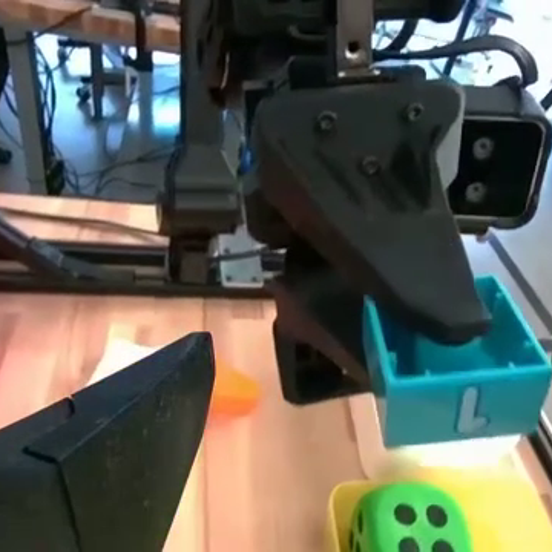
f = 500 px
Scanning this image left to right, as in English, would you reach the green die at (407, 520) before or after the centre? After.
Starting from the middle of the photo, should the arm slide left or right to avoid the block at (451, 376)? Left.
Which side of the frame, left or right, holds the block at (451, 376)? Right.
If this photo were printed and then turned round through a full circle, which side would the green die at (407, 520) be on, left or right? Right.
